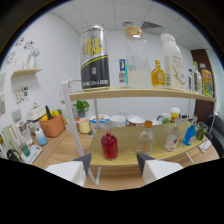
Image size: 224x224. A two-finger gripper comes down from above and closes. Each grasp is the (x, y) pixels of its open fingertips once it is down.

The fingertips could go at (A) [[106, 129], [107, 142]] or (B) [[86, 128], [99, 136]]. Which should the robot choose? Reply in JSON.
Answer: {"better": "A", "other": "finger_hits_object"}

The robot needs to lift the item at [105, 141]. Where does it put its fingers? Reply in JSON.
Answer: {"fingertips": [[97, 140], [119, 131]]}

